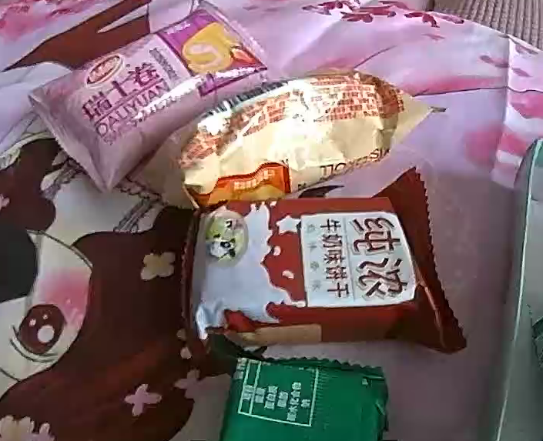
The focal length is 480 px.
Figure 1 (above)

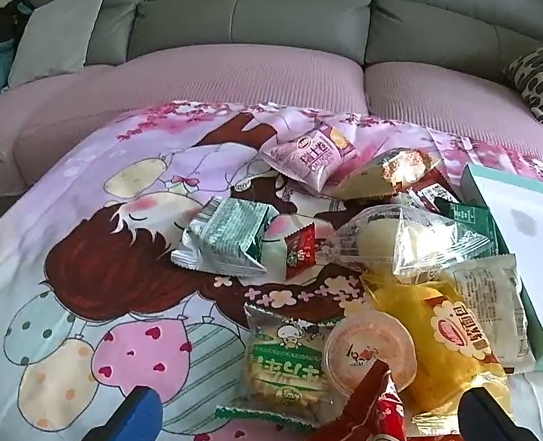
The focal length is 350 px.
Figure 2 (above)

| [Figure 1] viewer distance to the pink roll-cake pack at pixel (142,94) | 7 inches |
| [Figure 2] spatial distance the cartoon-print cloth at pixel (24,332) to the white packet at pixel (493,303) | 13 inches |
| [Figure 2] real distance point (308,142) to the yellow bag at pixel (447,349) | 9 inches |
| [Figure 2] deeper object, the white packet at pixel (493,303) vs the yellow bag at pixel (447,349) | The white packet |
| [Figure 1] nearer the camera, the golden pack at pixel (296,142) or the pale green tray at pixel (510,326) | The pale green tray |
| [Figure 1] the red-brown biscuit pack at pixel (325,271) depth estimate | 5 inches |
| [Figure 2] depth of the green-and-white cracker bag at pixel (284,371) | 7 inches |
